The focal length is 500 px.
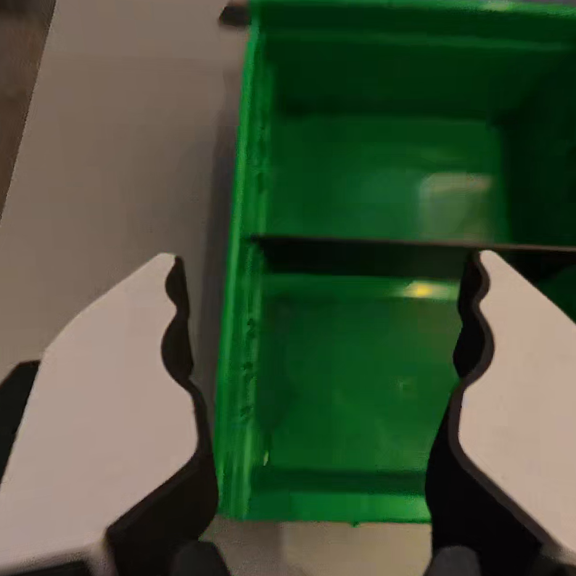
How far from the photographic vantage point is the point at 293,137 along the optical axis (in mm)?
378

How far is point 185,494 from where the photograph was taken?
0.232 feet

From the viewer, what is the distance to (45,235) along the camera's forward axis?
0.370m

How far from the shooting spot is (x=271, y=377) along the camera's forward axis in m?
0.334

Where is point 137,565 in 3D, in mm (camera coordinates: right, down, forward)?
(-19, 36, 68)

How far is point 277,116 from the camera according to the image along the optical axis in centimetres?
38.3

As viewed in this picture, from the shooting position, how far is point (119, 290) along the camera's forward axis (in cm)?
11.1

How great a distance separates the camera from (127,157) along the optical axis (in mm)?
383

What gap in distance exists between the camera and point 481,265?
11.4 centimetres

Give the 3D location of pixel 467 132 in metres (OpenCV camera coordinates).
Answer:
(0.143, -0.123, 0.376)

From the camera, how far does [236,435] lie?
0.260 m
